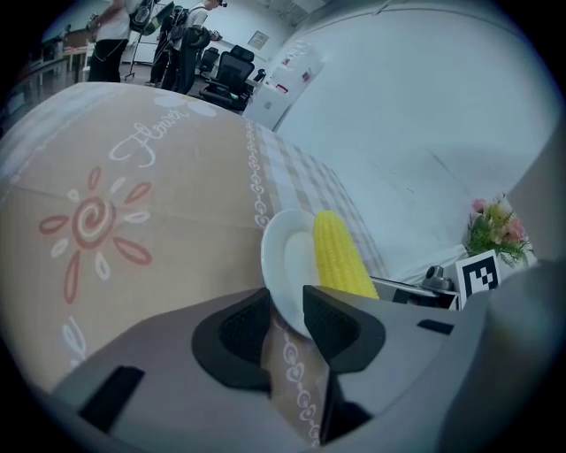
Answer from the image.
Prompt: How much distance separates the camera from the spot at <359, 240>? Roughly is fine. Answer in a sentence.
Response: That's 0.29 metres.

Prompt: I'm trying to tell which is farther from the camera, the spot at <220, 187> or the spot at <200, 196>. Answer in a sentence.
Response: I think the spot at <220, 187>.

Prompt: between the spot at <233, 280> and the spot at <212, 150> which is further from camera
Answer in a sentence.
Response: That's the spot at <212, 150>.

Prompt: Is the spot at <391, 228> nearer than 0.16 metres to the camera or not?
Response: No

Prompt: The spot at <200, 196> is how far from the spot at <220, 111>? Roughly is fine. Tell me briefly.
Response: ~0.29 metres

